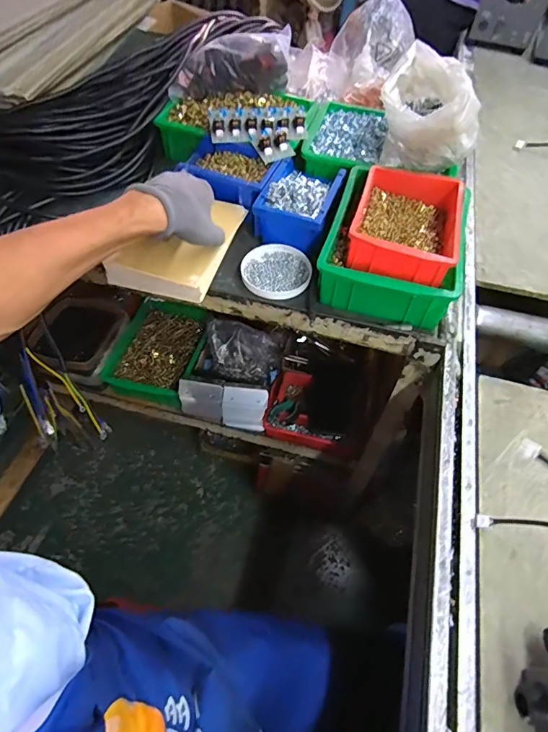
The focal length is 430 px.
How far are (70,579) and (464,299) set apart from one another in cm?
59.6

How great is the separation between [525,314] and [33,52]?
0.952 m

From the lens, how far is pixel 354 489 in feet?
3.181

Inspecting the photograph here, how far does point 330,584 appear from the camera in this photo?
3.574 feet

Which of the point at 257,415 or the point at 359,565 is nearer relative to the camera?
the point at 257,415

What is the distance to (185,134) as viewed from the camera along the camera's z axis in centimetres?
73.1

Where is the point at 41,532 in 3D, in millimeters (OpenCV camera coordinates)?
(-602, 431, 1118)

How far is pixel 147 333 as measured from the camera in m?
1.013

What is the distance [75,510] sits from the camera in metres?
1.154

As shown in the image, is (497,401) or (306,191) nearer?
(497,401)

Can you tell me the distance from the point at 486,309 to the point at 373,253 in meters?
0.221

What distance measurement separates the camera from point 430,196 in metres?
0.641

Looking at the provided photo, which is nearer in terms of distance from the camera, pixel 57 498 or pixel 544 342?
pixel 544 342

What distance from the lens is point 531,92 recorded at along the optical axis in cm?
103.4

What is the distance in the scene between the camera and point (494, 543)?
436mm

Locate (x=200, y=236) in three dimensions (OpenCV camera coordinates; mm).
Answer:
(-86, -151, 504)

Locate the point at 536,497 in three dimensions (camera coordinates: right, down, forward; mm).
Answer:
(284, 142, 465)

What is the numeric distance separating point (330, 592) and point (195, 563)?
0.347 metres

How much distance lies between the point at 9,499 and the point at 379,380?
0.922 metres

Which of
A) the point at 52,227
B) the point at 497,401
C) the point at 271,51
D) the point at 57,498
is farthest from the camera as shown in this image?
the point at 57,498

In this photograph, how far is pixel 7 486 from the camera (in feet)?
3.368

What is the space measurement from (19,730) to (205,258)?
1.576 feet

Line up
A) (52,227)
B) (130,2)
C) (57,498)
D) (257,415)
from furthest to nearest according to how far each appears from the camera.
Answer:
(57,498) > (130,2) > (257,415) > (52,227)
